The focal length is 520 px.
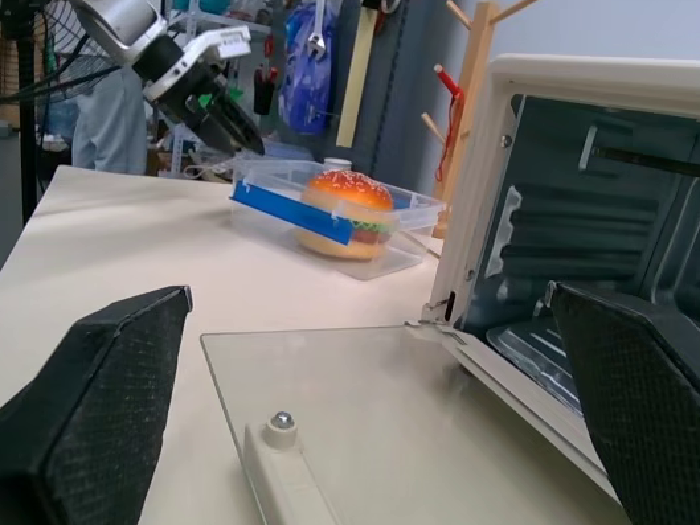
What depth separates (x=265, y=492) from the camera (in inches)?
7.59

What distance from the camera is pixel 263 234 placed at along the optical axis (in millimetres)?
537

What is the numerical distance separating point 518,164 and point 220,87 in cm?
32.8

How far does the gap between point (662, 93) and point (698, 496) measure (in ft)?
0.615

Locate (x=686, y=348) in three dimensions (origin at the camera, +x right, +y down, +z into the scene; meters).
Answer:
(0.044, 0.011, 0.067)

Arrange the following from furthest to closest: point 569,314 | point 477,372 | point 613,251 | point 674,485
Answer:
point 613,251
point 477,372
point 569,314
point 674,485

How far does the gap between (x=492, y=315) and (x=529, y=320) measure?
3.4 cm

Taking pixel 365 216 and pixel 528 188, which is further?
pixel 365 216

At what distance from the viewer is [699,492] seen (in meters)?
0.061

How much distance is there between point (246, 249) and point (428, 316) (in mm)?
233

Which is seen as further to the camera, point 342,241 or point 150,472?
point 342,241

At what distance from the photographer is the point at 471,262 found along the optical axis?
31.4 cm

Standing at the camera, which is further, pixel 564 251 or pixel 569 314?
pixel 564 251

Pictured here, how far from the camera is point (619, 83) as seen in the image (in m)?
0.216

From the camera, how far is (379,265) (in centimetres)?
51.6

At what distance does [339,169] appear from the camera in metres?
0.535

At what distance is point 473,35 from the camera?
68.0 cm

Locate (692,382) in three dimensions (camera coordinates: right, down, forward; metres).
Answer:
(0.042, 0.015, 0.064)

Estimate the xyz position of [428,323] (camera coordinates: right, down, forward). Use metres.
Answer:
(0.047, 0.037, 0.317)

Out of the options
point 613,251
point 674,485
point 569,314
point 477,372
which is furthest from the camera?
point 613,251

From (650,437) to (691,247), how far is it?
40.3 centimetres

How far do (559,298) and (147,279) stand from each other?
352 mm

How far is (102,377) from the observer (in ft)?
0.217
